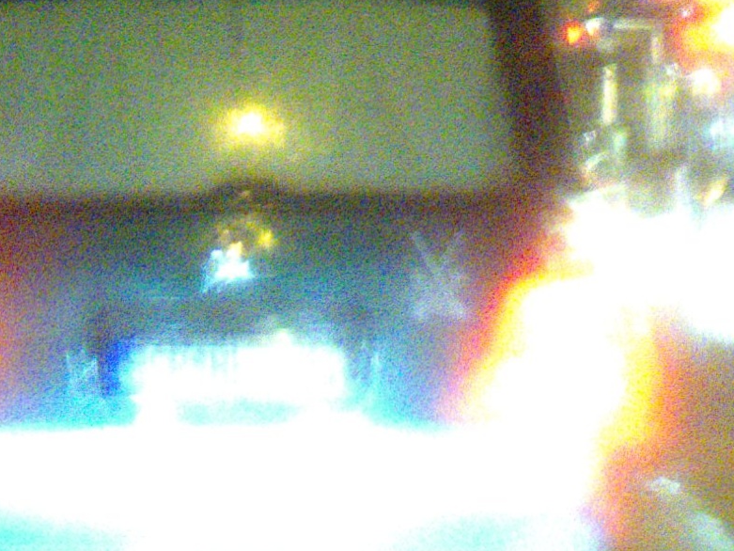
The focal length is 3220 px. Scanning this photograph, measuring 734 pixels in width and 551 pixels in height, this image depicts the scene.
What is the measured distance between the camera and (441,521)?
24.4 ft

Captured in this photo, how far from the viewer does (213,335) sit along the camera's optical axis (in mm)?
7478

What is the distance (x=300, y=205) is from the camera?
7493 mm

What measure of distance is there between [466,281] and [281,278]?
1.43 ft

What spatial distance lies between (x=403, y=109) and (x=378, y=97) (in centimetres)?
7

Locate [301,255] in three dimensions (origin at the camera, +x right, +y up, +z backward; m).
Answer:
(-0.15, 0.05, -7.46)

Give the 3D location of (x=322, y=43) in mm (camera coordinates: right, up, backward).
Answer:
(-104, 543, -7590)

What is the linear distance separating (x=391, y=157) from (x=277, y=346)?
513 millimetres

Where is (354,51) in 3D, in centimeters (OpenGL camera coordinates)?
(-3, 52, -756)

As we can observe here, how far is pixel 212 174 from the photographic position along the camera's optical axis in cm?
749

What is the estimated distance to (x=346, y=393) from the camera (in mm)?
7462

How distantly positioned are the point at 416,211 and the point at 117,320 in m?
0.74

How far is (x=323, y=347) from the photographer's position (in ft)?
24.6

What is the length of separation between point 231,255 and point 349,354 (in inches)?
14.0

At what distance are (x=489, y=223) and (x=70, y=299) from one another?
0.99m

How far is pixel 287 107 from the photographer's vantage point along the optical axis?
7537 mm

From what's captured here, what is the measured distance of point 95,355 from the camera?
7.45 m

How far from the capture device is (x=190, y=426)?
24.5ft
